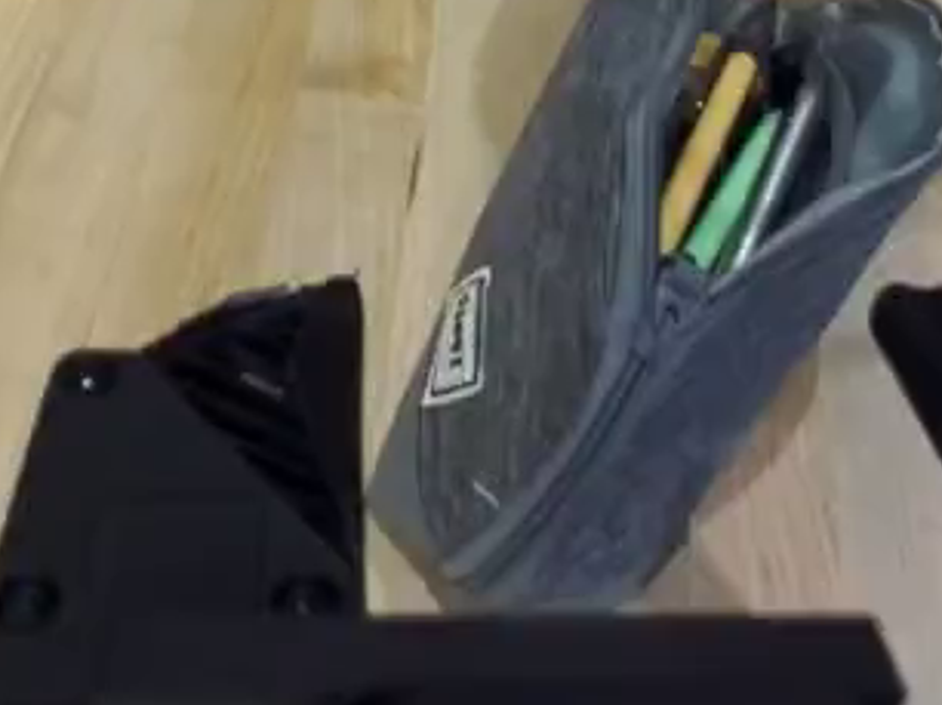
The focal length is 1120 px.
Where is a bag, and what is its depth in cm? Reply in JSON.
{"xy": [611, 355], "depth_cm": 25.2}
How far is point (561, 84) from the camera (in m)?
0.310
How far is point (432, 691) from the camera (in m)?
0.086
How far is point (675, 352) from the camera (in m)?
0.258
